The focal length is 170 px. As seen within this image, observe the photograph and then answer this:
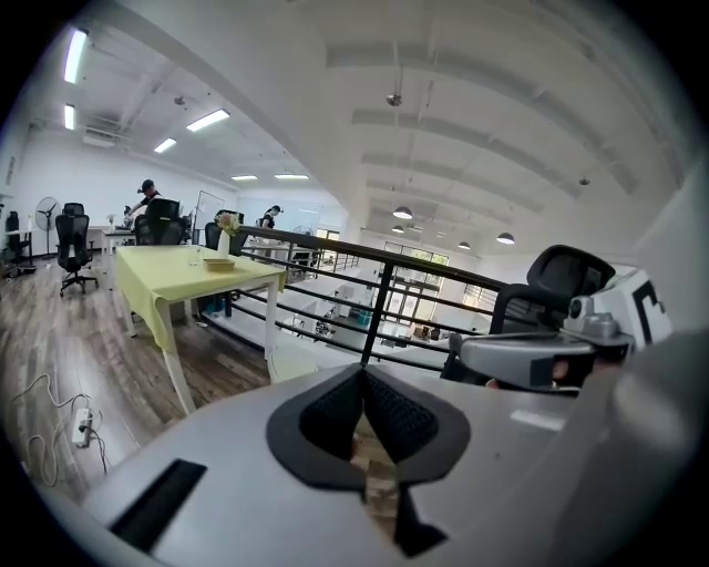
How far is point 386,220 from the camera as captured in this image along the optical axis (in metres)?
6.36

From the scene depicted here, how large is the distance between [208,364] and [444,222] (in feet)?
23.82

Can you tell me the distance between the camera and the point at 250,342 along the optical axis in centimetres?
125.6

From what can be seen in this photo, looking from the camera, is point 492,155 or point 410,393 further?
point 492,155

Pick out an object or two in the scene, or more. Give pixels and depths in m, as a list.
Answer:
- bin (290, 361): 0.750 m

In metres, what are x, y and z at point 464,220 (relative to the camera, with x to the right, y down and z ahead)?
(4.162, -2.376, 5.559)

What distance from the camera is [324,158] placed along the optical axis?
96.00 inches

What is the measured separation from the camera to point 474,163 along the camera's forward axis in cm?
282.3

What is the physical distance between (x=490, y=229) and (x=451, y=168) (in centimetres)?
359.3

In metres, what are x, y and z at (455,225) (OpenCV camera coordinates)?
(3.890, -2.245, 5.793)

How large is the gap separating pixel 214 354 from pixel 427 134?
461.5cm

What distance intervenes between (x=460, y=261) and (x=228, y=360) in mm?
7852

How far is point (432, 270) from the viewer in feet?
3.32

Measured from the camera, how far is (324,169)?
2632 mm

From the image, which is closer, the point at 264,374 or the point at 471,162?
the point at 264,374

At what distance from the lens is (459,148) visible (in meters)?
2.61

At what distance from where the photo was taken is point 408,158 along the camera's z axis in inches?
136.73

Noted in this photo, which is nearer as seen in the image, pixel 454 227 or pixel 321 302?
pixel 321 302
